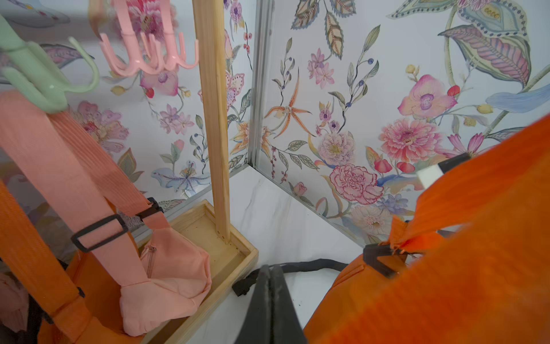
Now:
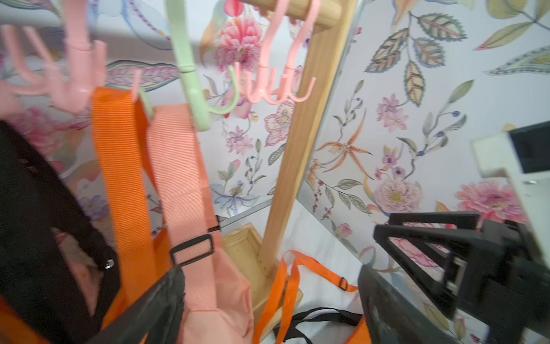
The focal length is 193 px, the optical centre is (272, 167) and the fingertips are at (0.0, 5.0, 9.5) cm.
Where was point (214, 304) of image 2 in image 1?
[145, 276]
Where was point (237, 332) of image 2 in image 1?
[181, 295]
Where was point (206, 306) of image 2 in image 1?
[137, 279]
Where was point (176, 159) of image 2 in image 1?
[37, 146]
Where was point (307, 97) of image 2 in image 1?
[198, 62]
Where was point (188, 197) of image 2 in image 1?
[73, 183]
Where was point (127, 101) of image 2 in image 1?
out of view
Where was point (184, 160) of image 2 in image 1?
[49, 146]
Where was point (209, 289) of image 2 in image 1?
[135, 265]
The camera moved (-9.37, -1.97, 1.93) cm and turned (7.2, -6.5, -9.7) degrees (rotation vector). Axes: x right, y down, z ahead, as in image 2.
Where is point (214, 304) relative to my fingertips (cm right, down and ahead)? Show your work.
Same point in image 1: (145, 276)
Lens distortion: small
With the camera's turn undone = (145, 276) rotated by (-7.2, 6.5, 9.7) degrees = (148, 279)
Disparity in x = 148 - 214 = -66 px
Pixels from centre = 148 - 272 = -124 px
Depth = (focal length * move right - pixels from centre * move ahead) / disparity = (193 * (-9.37) - (-124) * 1.93) / (-66) = (-1808.41 - (-239.32)) / (-66) = -1569.09 / (-66) = 23.8 cm
Right of the camera ~ -7.1 cm
Down from the camera ~ 15.8 cm
From the fingertips = (right, down, depth) - fingertips = (-7.1, 15.8, 23.8) - (0.0, 5.0, 9.5) = (-7.1, 10.8, 14.3) cm
Between the fingers? no
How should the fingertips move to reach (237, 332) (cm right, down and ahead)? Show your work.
Same point in image 1: (181, 295)
Lens distortion: small
With the camera's turn undone = (181, 295) rotated by (-7.2, 6.5, 9.7) degrees = (177, 308)
Disparity in x = 177 - 237 = -60 px
Pixels from centre = 177 - 272 = -95 px
Depth = (focal length * move right - pixels from centre * move ahead) / disparity = (193 * (-9.37) - (-95) * 1.93) / (-60) = (-1808.41 - (-183.35)) / (-60) = -1625.06 / (-60) = 27.1 cm
Right of the camera ~ -4.9 cm
Down from the camera ~ 21.7 cm
From the fingertips = (right, down, depth) - fingertips = (-4.9, 21.7, 27.1) - (0.0, 5.0, 9.5) = (-4.9, 16.7, 17.6) cm
Between the fingers? no
